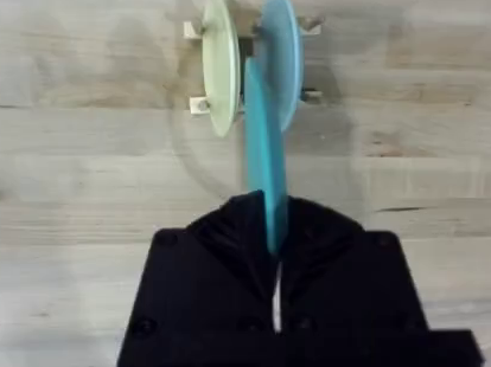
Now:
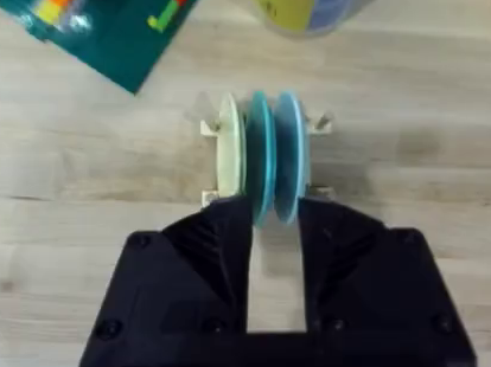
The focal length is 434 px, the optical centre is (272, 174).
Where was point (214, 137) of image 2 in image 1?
[199, 40]
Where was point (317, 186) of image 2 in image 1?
[307, 90]
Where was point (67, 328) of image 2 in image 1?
[63, 233]
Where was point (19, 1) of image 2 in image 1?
out of view
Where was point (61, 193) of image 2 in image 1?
[40, 101]
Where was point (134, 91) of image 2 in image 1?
out of view
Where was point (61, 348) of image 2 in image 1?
[60, 251]
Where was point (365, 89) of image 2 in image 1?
out of view
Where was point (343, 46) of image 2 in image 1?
out of view
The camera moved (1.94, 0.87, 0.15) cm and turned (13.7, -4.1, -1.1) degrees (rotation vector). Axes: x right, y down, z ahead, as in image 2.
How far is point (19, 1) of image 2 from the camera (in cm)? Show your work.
In image 1: out of view, so can't triangulate
Estimated depth ≈ 41.9 cm
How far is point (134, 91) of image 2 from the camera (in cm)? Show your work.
In image 1: out of view, so can't triangulate
Estimated depth ≈ 42.4 cm
